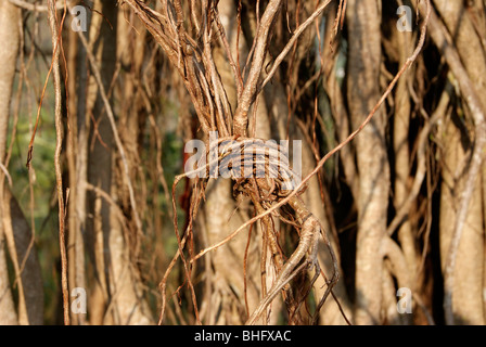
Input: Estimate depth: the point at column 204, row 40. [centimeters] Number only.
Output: 195.4
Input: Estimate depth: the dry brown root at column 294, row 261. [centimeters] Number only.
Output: 181.1
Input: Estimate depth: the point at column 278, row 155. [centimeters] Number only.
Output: 189.9
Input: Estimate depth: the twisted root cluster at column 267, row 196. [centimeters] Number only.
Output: 191.8
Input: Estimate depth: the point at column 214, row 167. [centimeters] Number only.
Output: 190.9
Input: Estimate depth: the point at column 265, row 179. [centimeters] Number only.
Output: 192.8
